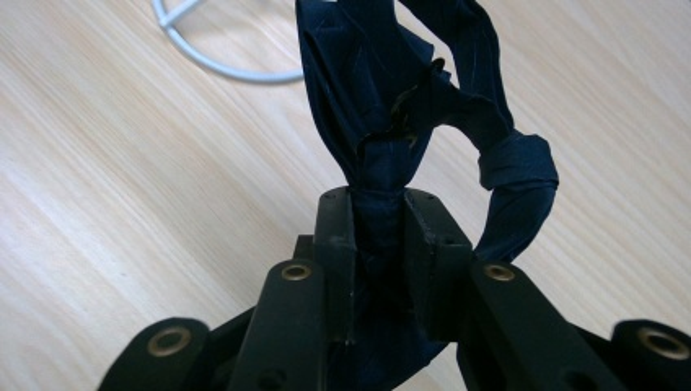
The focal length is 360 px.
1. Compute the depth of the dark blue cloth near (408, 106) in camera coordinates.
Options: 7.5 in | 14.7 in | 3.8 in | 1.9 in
3.8 in
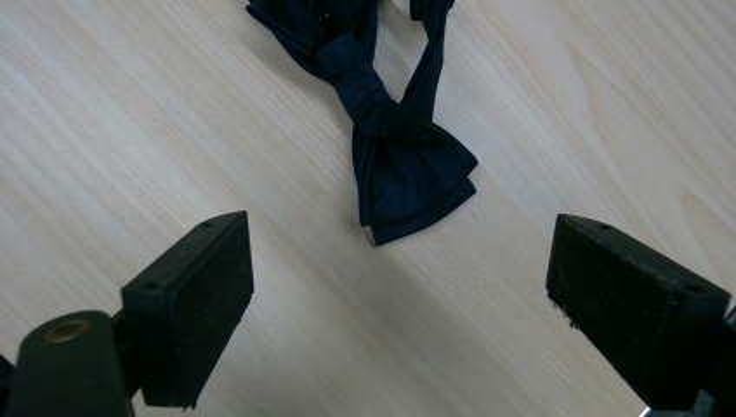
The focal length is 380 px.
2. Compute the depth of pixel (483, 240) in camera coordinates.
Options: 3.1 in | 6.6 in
6.6 in
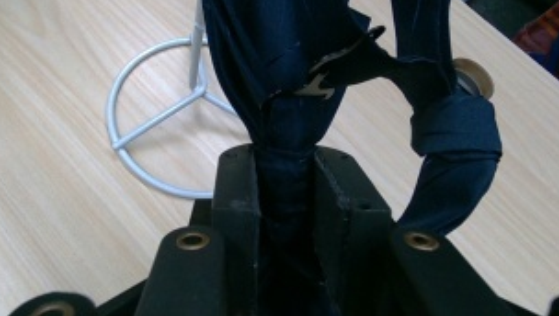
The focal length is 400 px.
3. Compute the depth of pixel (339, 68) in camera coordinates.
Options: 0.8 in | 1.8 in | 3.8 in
3.8 in
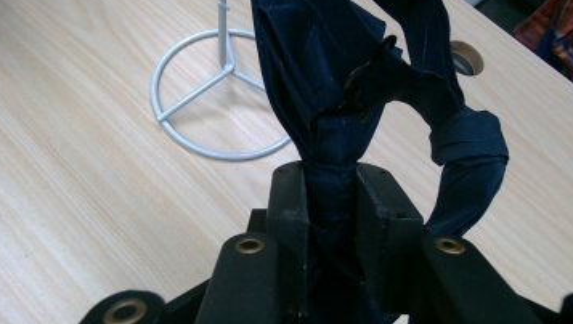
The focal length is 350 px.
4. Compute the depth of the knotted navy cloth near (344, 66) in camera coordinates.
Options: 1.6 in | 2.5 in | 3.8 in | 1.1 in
3.8 in
